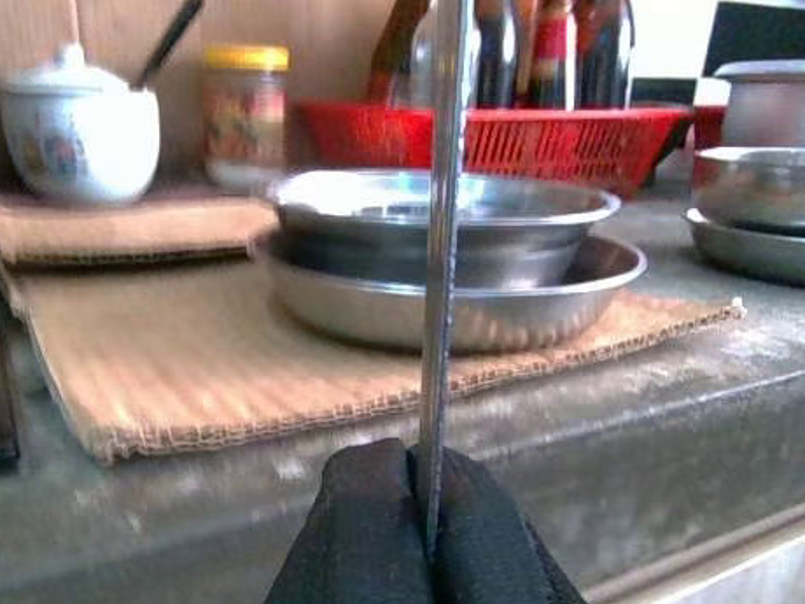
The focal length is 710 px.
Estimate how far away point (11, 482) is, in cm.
19.4
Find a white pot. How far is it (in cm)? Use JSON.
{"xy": [81, 132], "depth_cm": 53.3}
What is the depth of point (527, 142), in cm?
60.4
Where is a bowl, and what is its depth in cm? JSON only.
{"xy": [804, 193], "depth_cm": 39.0}
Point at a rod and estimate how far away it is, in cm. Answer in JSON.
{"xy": [454, 84], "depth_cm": 6.5}
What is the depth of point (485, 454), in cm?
22.1
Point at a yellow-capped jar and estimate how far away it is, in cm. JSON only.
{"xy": [244, 81], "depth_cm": 60.8}
